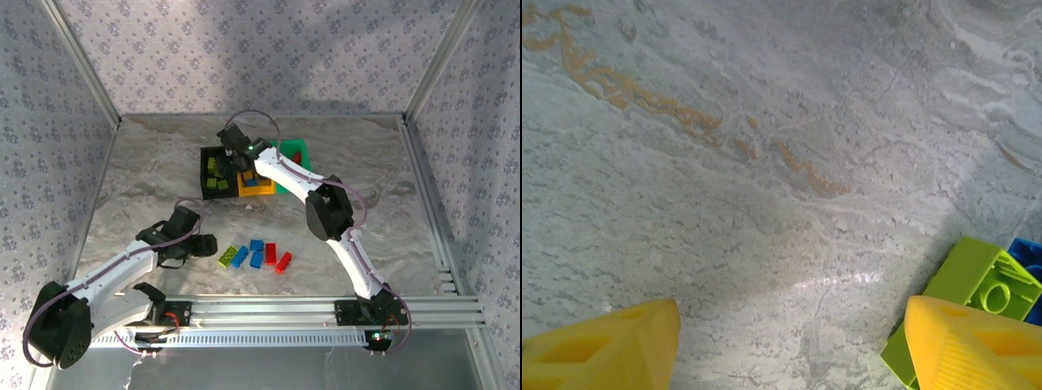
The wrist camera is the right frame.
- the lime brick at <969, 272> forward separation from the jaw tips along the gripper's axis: 3.1 cm
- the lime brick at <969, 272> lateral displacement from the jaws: right by 7.0 cm
